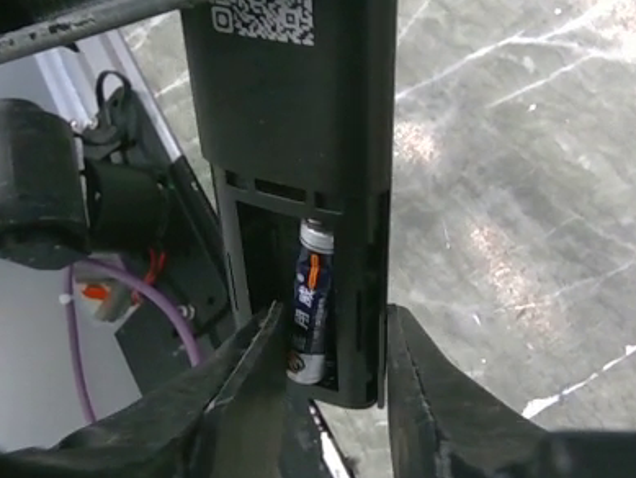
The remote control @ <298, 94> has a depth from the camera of 106 millimetres.
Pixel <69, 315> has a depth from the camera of 521 millimetres.
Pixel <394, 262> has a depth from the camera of 365 millimetres.
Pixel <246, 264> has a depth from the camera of 139 millimetres.
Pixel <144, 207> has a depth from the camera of 439 millimetres.
